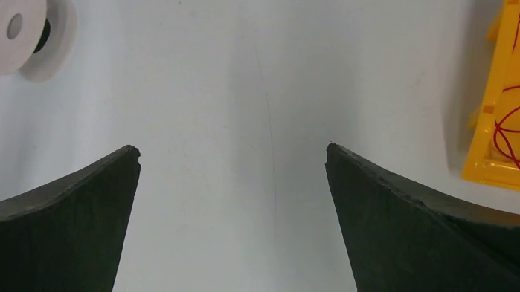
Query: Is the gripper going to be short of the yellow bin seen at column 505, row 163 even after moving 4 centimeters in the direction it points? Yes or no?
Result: Yes
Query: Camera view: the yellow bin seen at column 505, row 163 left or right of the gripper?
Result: right
